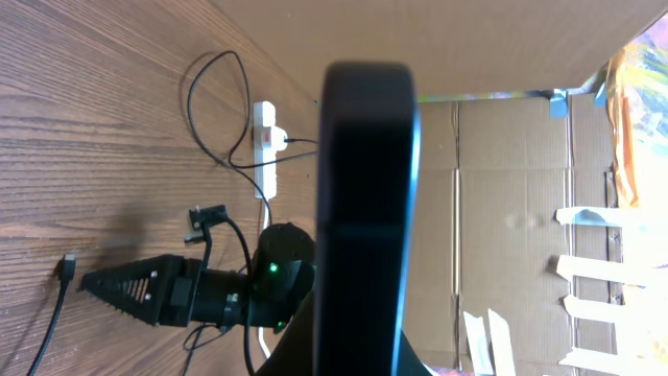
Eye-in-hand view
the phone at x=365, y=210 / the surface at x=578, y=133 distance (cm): 117.2
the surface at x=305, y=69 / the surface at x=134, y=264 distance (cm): 66.3
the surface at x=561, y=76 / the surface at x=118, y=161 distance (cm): 97.8
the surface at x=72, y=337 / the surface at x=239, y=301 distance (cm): 17.6
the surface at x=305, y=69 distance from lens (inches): 34.0
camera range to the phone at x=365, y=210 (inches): 1.9
